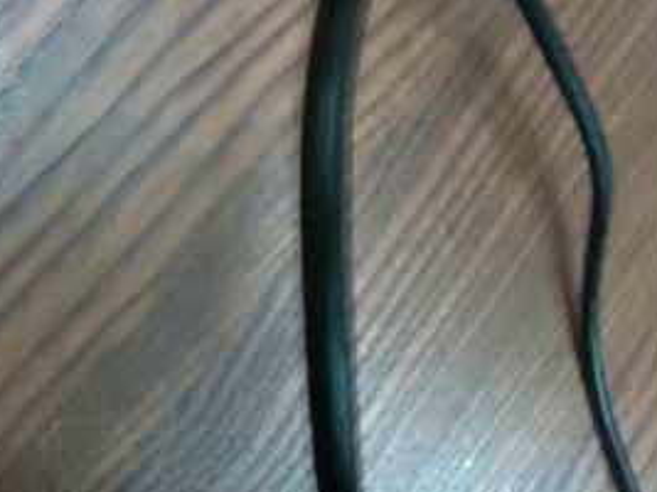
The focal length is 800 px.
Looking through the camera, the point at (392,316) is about nineteen centimetres away.
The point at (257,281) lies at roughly eighteen centimetres from the camera.
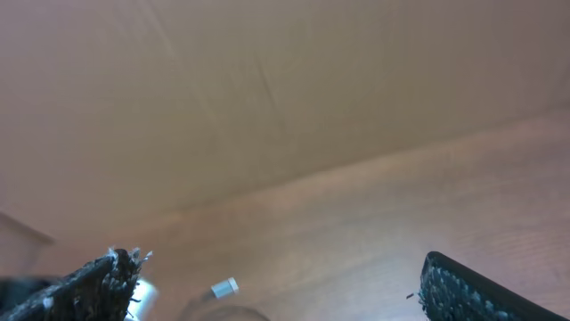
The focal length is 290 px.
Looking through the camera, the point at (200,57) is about fifty-two centimetres away.
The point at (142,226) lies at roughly eighty-six centimetres from the camera.
